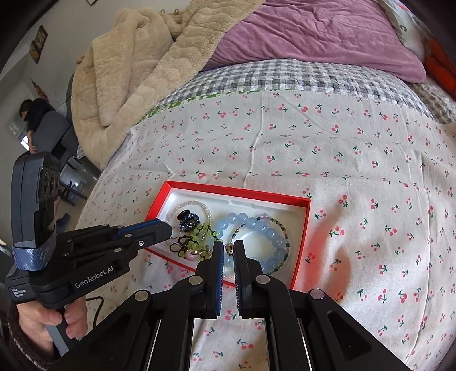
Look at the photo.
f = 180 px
- Could you work out the distance between the small silver charm located at (228, 250) and the beige blanket located at (137, 71)?
(A) 1.424 metres (B) 0.775 metres (C) 2.617 metres (D) 0.422 metres
- B
- How wide is the black hair clip located at (187, 221) where the fingers would close on it (m)?
- 0.023 metres
- Work out how far the small silver charm located at (228, 250) is from the camera's viewpoint.
(A) 0.170 metres (B) 0.090 metres
- A
